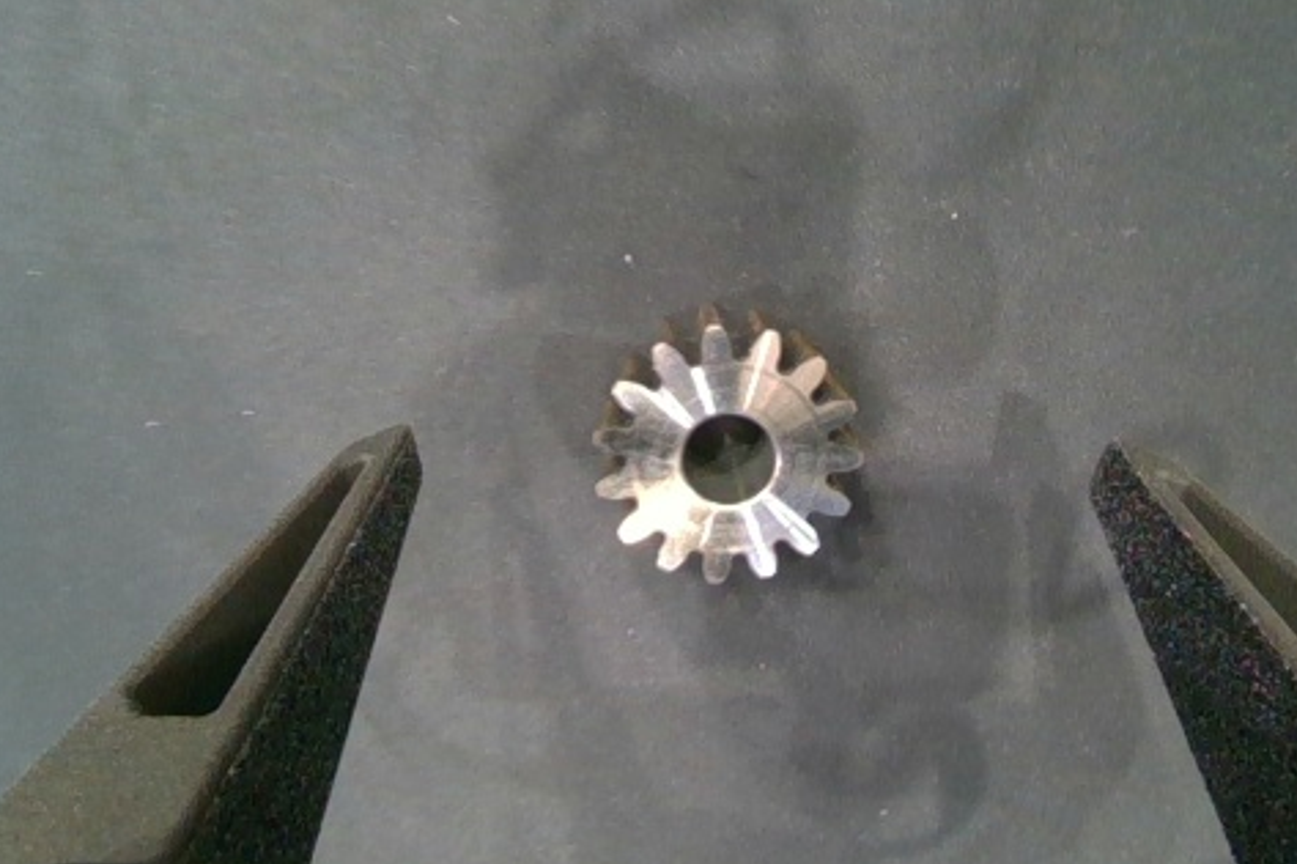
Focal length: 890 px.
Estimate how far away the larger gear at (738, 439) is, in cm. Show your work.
Physical size ~ 3.7 cm
Edge pixels: (660, 532), (809, 356)
Size in pixels = sqrt((809 - 660)**2 + (532 - 356)**2) = 231 px
Depth = focal length * physical size / size in pixels = 890 * 3.7 / 231 = 14.3 cm
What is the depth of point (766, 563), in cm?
15.0
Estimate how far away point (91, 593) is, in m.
0.175
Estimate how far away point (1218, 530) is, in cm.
10.6
